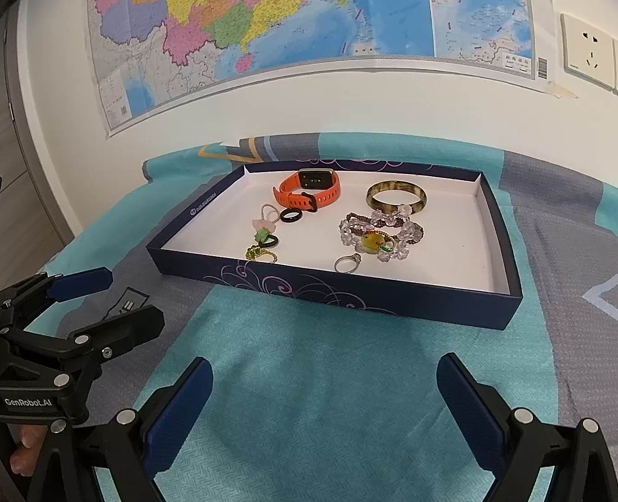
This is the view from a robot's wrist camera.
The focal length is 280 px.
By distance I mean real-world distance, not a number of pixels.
**Question:** How far does the spot at pixel (366, 307) sit from the spot at pixel (314, 97)? Answer in a sentence.
**Answer:** Measured in 3D, the distance from the spot at pixel (314, 97) to the spot at pixel (366, 307) is 321 mm.

**Question:** camera distance: the spot at pixel (351, 402) less than the spot at pixel (359, 448)? Reply YES or NO.
**Answer:** NO

**Question:** Please give distance of the spot at pixel (299, 87) from the spot at pixel (351, 402). Answer in a sentence.
**Answer:** A string stretched from the spot at pixel (299, 87) to the spot at pixel (351, 402) would measure 393 mm.

**Question:** Depth to the spot at pixel (324, 473), please. Answer in a sentence.
**Answer:** The range from the camera to the spot at pixel (324, 473) is 97 mm.

